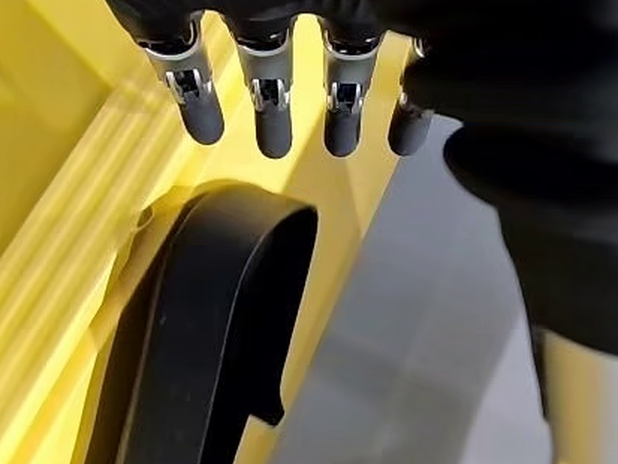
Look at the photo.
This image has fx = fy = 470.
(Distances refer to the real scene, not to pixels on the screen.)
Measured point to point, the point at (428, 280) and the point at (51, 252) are 60 cm apart.
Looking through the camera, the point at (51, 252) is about 18 cm away.
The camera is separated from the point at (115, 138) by 18 cm.
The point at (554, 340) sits 7 cm from the camera.
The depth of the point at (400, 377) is 67 cm.
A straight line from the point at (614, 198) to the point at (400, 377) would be 66 cm long.
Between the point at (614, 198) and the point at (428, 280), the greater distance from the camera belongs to the point at (428, 280).
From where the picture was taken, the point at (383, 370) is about 68 cm away.
